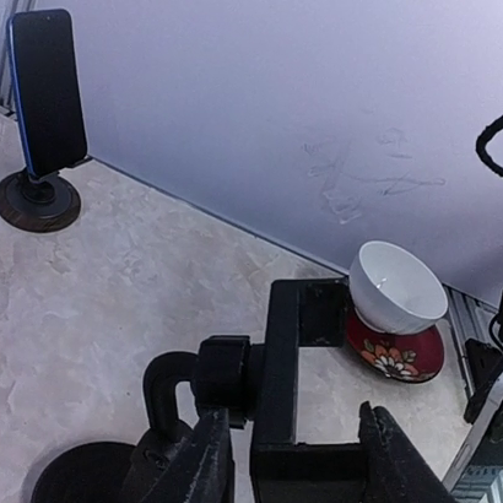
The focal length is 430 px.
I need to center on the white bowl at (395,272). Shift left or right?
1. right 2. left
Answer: 1.
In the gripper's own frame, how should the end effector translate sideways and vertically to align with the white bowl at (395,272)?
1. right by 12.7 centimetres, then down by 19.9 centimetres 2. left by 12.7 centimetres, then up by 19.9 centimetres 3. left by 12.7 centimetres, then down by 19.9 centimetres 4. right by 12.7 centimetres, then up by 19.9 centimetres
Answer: 1.
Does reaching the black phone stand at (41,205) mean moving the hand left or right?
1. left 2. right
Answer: 1.
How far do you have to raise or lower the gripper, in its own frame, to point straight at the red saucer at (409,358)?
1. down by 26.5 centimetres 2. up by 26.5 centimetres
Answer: 1.
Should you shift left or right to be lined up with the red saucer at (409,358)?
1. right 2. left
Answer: 1.
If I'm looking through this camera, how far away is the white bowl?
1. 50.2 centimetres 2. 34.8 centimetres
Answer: 1.
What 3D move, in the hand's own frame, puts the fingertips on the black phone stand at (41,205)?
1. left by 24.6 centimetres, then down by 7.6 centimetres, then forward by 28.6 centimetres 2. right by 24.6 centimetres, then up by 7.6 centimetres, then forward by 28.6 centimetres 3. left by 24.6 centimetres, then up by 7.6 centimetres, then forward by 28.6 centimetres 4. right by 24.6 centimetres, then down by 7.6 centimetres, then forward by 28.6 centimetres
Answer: 1.
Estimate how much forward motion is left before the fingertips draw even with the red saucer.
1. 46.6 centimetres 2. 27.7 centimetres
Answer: 2.
